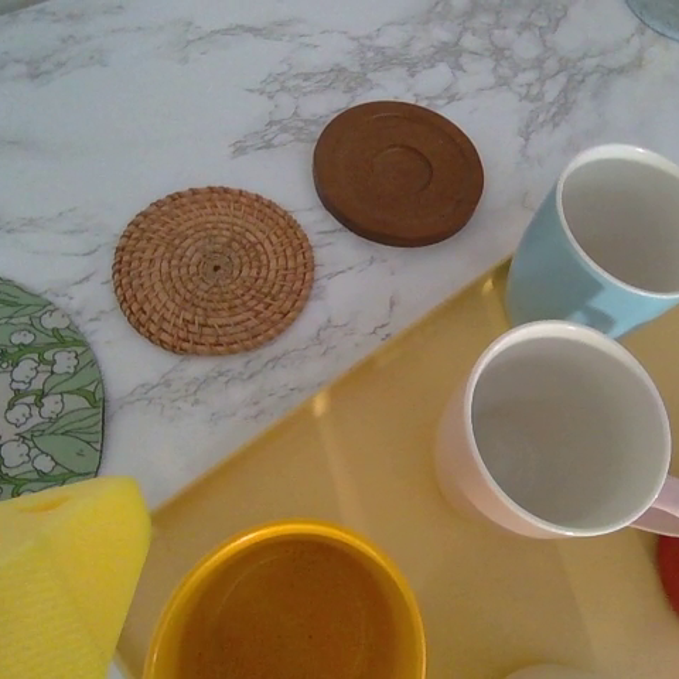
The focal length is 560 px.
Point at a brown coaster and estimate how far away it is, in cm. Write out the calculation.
Location: (396, 170)
Endpoints: (313, 173), (483, 173)
Span in the image = 483 - 313 = 170 px
Real span: about 11.0 cm
Depth = focal length * real span / span in the image = 560 * 11.0 / 170 = 36.2 cm
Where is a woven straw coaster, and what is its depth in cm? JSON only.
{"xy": [212, 270], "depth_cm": 30.7}
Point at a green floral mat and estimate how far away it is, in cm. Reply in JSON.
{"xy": [26, 398], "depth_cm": 26.4}
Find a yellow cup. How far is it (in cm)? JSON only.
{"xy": [296, 613], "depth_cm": 24.3}
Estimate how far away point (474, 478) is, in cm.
19.8
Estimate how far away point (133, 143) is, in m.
0.334
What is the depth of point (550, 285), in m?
0.262
